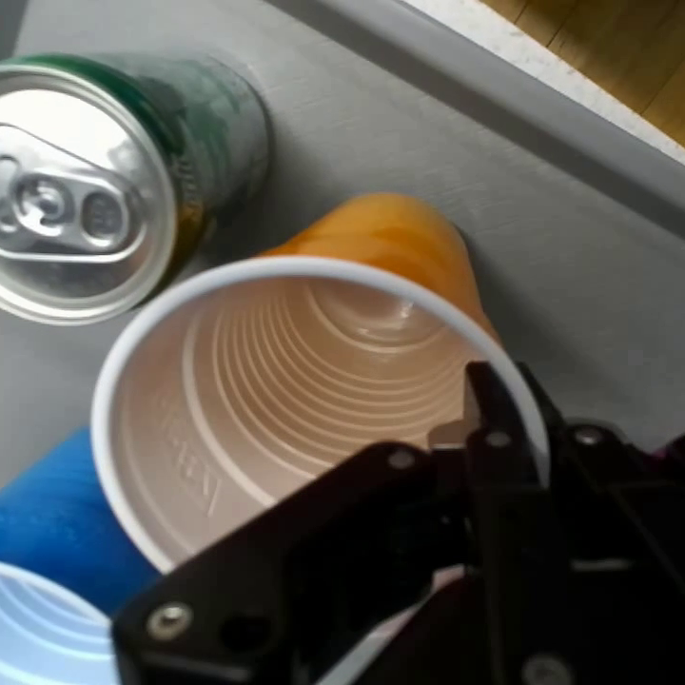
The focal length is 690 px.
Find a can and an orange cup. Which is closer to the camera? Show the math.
Can: at (96, 150), depth ≈ 14.0 cm
Orange cup: at (286, 362), depth ≈ 21.8 cm
Comparison: 14.0 < 21.8
Closer: can
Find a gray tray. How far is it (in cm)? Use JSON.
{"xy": [684, 320], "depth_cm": 25.4}
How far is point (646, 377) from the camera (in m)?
0.264
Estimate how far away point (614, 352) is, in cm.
26.1
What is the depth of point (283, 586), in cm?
9.2
